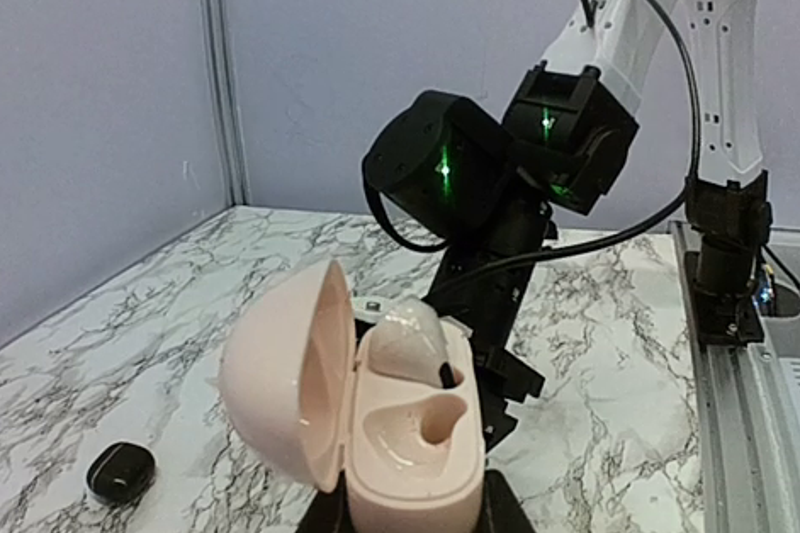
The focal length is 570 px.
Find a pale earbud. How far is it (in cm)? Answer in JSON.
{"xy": [408, 348], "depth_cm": 9.4}
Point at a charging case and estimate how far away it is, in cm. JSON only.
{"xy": [321, 416], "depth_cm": 7.9}
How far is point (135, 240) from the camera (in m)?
0.78
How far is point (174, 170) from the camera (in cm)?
86.1
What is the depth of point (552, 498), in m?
0.34
